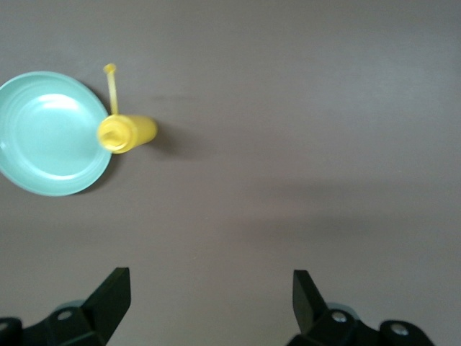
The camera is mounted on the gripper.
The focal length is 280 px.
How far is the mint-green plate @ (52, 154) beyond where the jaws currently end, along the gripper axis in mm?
320 millimeters.
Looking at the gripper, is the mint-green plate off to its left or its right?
Left.
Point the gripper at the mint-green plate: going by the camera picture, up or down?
Up.
